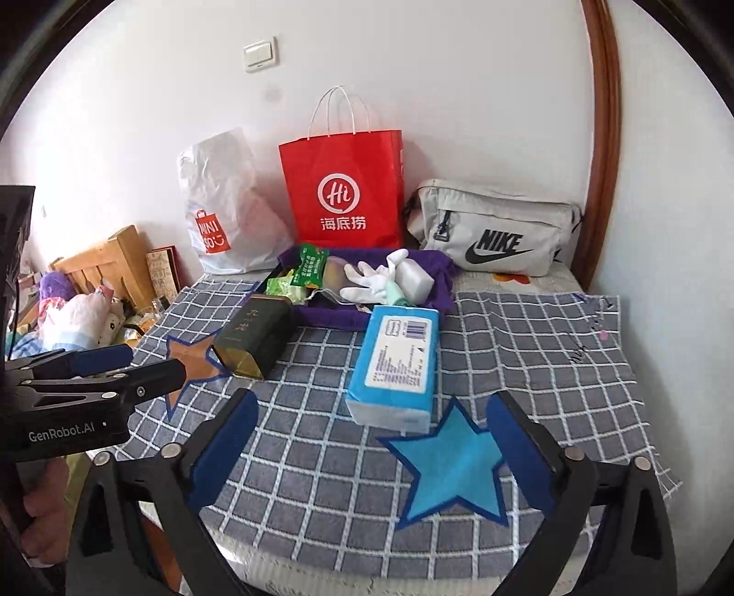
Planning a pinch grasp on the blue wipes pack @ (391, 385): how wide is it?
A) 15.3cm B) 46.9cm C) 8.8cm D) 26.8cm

C

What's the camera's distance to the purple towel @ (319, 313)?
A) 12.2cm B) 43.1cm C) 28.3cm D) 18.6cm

B

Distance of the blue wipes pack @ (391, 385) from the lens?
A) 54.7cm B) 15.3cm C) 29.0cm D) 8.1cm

C

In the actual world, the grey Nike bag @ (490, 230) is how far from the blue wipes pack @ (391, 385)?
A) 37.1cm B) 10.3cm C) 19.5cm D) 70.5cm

A

